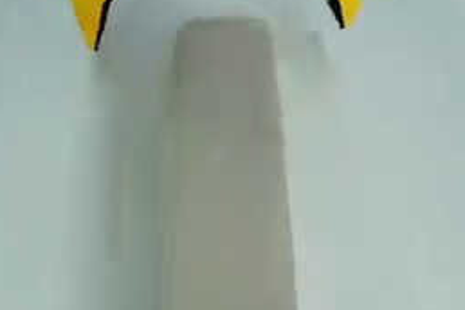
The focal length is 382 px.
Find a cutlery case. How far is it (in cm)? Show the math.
Pixel: (226, 258)
Opposite edges: (163, 259), (293, 265)
Apparent size = sqrt((293 - 163)**2 + (265 - 259)**2) = 130 px
Physical size ~ 5.9 cm
Depth = focal length * physical size / apparent size = 382 * 5.9 / 130 = 17.3 cm
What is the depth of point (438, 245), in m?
0.181
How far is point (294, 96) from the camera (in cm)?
22.0
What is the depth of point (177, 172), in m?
0.187
